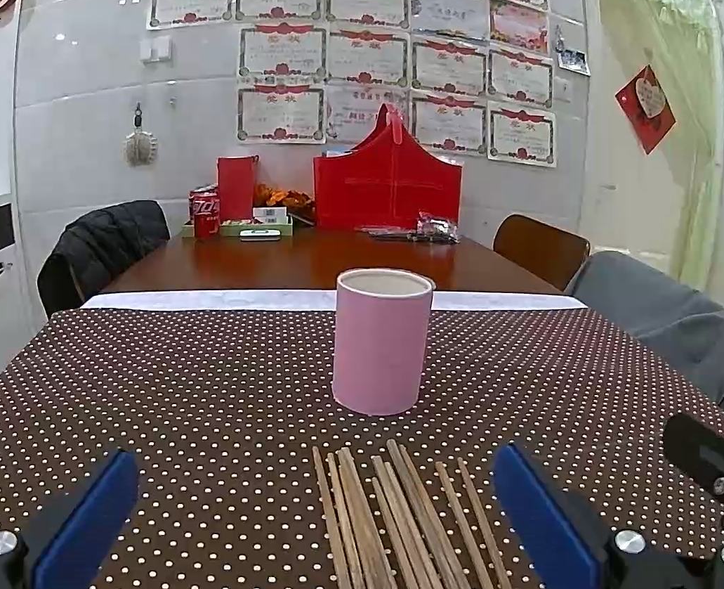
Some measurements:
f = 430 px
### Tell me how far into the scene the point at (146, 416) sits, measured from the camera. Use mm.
That's 323 mm.

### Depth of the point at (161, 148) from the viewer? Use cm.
Roughly 121.6 cm.

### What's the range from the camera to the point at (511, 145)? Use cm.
Depth: 139.8 cm.

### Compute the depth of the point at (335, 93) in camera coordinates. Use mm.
Approximately 1259 mm.

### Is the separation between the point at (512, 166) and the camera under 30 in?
No.

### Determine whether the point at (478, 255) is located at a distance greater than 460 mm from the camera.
Yes.

